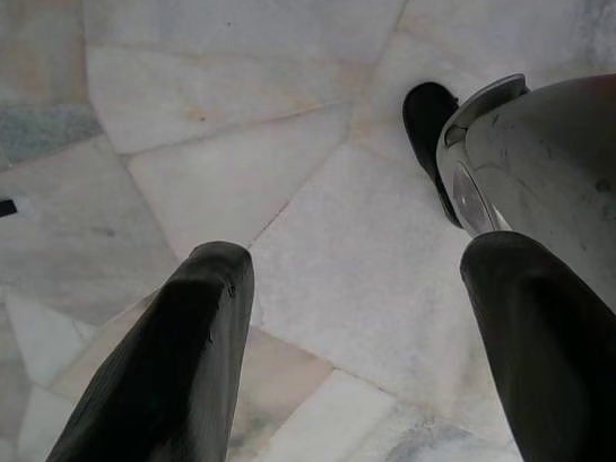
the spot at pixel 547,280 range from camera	2.8 inches
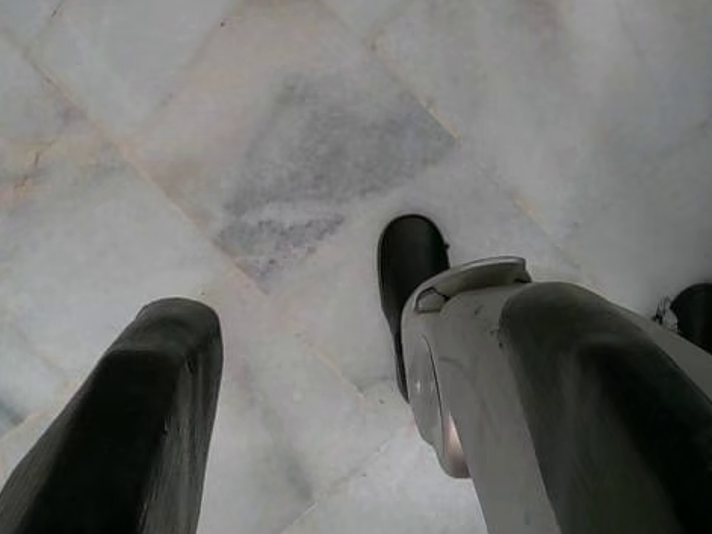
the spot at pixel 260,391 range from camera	25.4 inches
